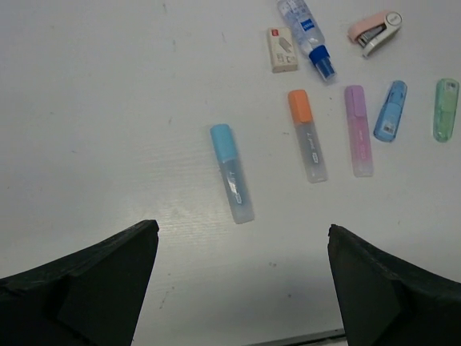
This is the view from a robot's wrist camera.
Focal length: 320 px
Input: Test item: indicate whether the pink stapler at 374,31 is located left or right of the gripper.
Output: Right
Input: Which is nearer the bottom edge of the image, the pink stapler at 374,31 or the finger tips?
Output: The finger tips
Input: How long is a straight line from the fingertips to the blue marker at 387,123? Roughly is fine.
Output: 12 in
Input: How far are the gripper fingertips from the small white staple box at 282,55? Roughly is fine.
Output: 12 in
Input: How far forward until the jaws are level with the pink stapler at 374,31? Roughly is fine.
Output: 13 in
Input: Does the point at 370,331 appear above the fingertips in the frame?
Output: No
